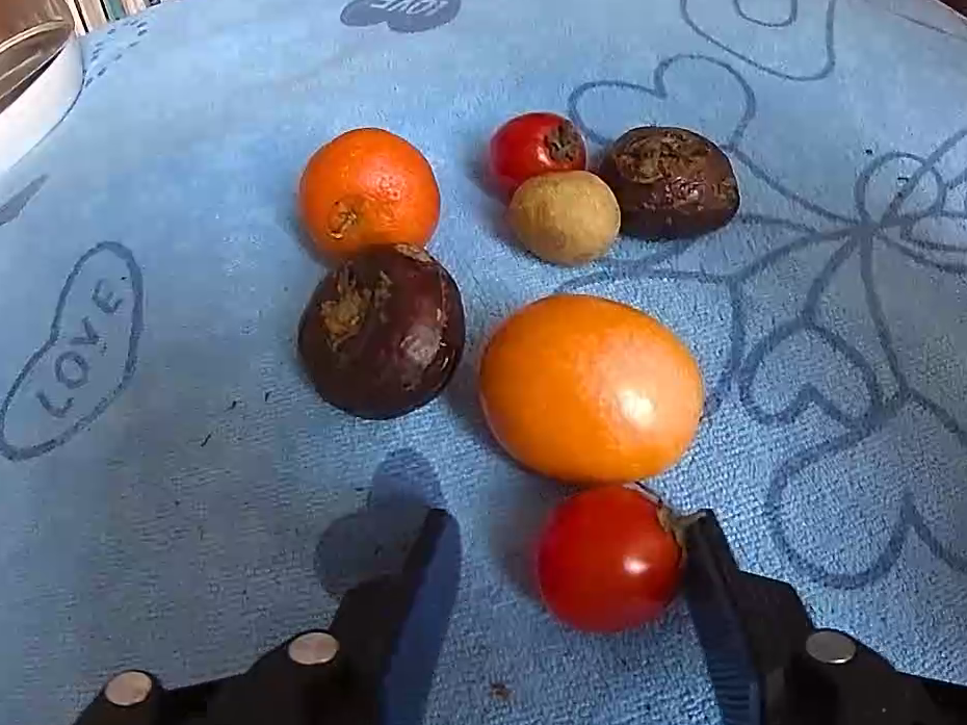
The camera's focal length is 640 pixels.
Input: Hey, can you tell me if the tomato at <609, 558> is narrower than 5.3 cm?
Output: Yep
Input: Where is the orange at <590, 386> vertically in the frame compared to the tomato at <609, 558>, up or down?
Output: Up
